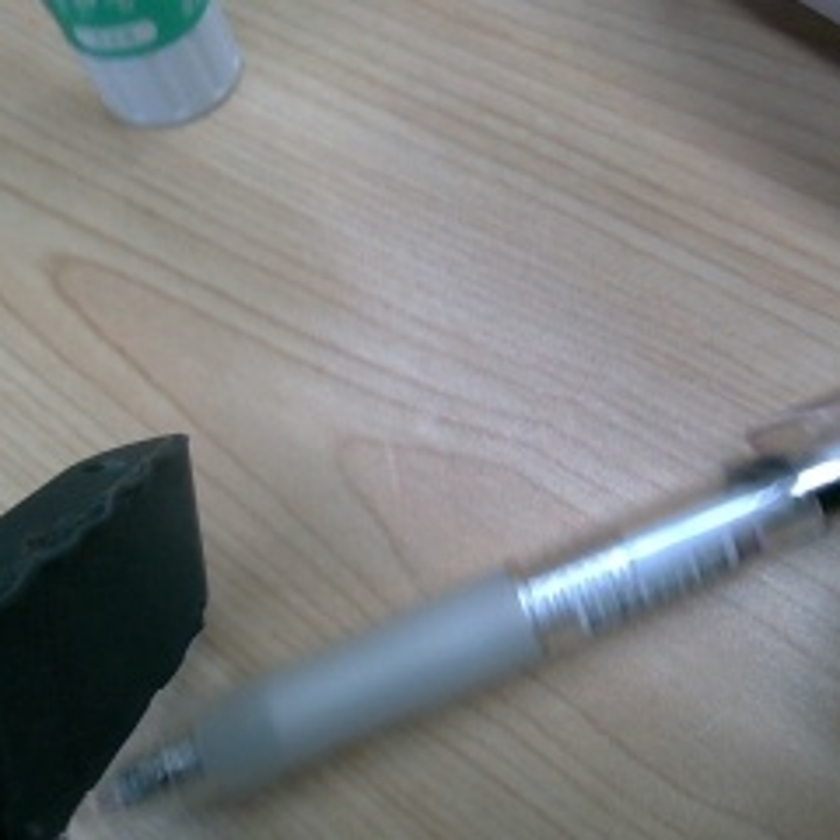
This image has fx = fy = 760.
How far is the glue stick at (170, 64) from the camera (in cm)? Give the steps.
Actual size: about 2.4 cm
Opposite edges: (85, 64), (239, 64)
Size in pixels = 239 - 85 = 154 px
Depth = focal length * actual size / size in pixels = 760 * 2.4 / 154 = 11.8 cm
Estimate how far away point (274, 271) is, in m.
0.119
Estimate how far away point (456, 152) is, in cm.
12.7
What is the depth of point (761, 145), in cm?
12.5
